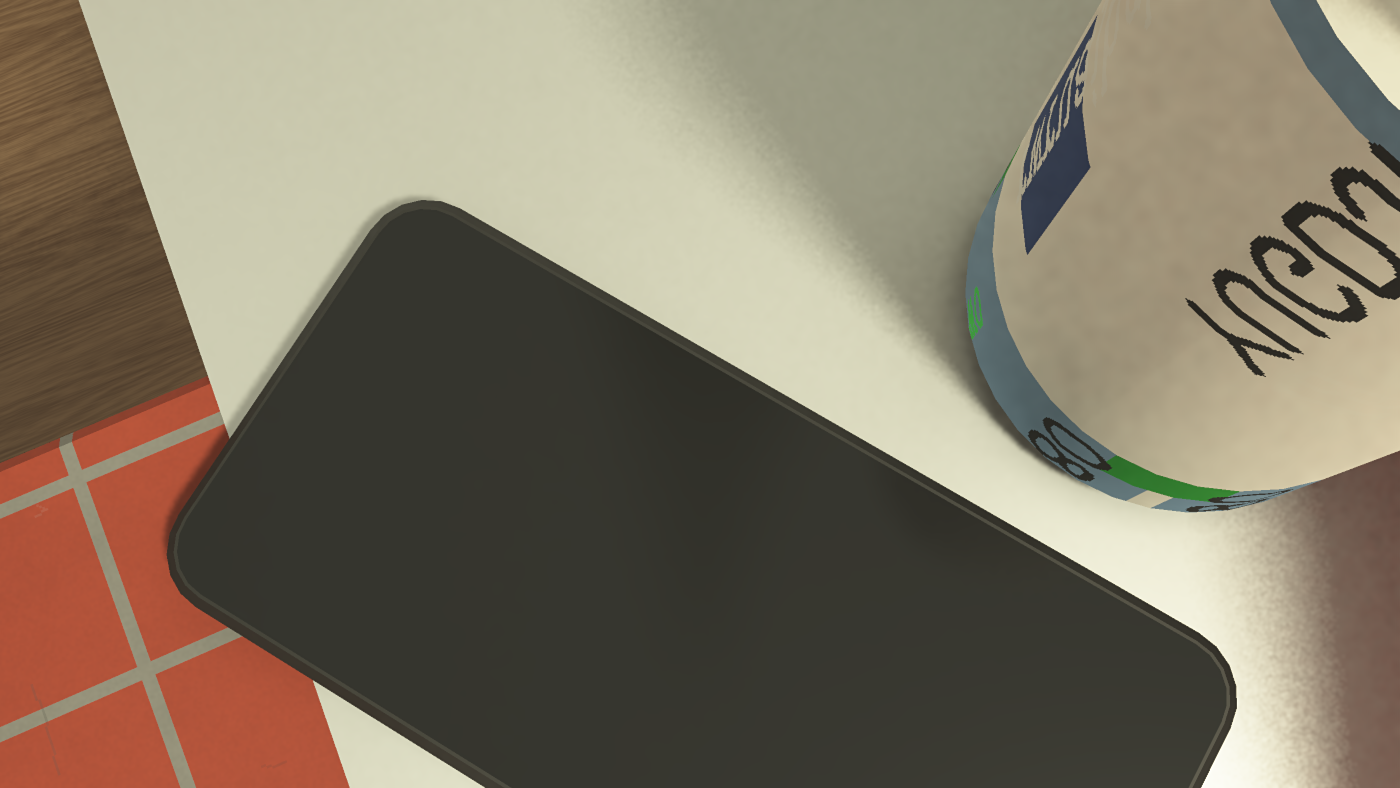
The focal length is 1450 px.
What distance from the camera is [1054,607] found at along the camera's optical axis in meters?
0.201

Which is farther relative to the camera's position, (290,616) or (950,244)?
(950,244)

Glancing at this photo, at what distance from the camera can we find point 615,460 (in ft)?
0.675

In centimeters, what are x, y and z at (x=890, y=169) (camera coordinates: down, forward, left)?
(-3.5, 22.4, -2.9)

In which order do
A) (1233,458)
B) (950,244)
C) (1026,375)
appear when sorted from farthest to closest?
(950,244)
(1026,375)
(1233,458)

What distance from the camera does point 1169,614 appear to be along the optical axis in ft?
0.687

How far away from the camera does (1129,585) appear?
210 millimetres

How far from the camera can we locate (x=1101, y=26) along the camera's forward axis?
0.478 feet

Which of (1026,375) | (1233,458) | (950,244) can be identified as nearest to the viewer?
(1233,458)

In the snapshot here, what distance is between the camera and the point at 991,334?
200 millimetres

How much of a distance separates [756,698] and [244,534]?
0.075 metres

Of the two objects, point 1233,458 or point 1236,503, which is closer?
point 1233,458

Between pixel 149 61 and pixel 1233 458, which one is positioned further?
pixel 149 61

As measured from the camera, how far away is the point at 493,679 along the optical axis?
7.84 inches

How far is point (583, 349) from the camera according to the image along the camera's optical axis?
0.686 feet

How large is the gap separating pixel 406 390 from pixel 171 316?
28.18 inches

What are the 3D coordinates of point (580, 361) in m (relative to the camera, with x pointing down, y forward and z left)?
(-0.005, 0.209, 0.017)

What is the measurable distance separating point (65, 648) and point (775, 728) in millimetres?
102

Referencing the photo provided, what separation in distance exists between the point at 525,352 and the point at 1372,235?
125mm

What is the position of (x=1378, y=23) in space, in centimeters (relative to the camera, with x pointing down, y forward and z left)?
(-2.5, 9.7, -4.5)

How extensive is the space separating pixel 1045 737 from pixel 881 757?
2.3cm

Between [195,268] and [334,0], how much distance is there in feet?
0.158

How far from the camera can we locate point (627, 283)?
22.0 centimetres
